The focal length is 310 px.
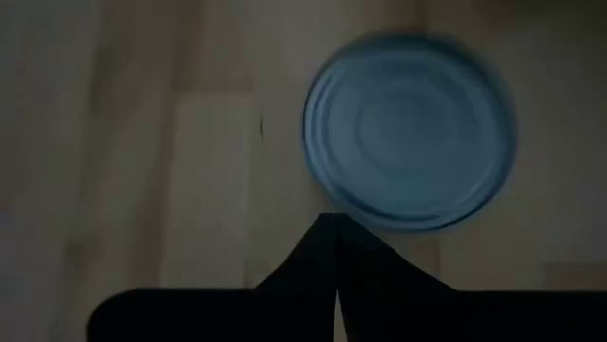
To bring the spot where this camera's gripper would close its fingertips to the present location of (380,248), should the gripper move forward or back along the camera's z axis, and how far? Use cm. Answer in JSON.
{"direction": "back", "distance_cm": 3.4}

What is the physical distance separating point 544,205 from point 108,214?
8.29 inches

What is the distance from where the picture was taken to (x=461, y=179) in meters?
0.14

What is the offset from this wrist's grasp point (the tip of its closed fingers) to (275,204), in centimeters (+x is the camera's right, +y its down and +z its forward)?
(-2.4, -0.3, 3.9)

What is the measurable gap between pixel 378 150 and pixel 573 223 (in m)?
0.10

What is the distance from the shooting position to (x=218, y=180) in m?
0.15

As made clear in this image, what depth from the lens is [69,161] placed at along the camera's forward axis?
158mm

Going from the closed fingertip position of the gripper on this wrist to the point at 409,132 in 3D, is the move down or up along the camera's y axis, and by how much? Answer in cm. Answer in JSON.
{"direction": "up", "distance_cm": 3.8}

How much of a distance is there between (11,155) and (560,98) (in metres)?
0.28

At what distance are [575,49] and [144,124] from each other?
8.93 inches

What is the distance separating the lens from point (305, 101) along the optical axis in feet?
0.52

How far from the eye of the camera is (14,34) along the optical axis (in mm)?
174

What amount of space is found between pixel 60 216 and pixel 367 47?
0.586ft

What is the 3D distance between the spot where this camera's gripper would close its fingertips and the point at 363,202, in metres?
0.04

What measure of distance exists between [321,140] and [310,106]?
19mm

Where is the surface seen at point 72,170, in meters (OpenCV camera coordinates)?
(-0.119, -0.001, 0.157)

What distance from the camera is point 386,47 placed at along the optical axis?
0.516 ft

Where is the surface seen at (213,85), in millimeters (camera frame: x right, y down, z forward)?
(-48, -46, 162)

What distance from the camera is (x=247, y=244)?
0.476 feet

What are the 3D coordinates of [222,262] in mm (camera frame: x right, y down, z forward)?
(-38, 42, 144)

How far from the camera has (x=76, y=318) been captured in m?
0.14

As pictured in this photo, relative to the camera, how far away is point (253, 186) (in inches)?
5.92
